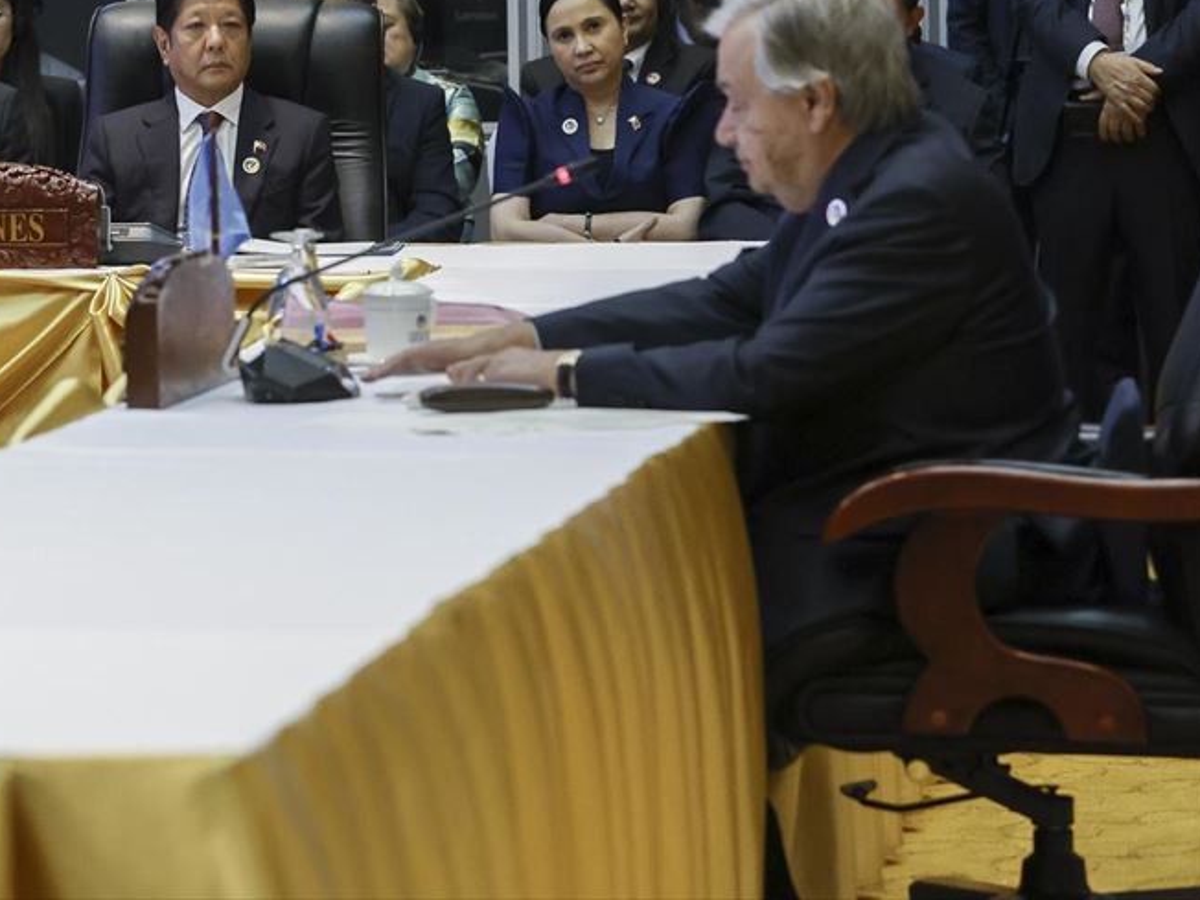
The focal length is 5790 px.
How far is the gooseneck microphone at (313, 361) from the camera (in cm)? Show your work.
Edges: (232, 343), (586, 166)
True span across the line of sight ~ 34.8 cm
Apparent span = sqrt((586 - 232)**2 + (343 - 166)**2) = 396 px
Distance from the camera = focal length * true span / apparent span = 5790 * 34.8 / 396 = 508.8 cm
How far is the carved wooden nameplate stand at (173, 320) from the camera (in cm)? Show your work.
Edges: (181, 252), (181, 403)
True span across the line of sight ~ 13.4 cm
Apparent span = 403 - 252 = 151 px
Distance from the camera = focal length * true span / apparent span = 5790 * 13.4 / 151 = 513.8 cm
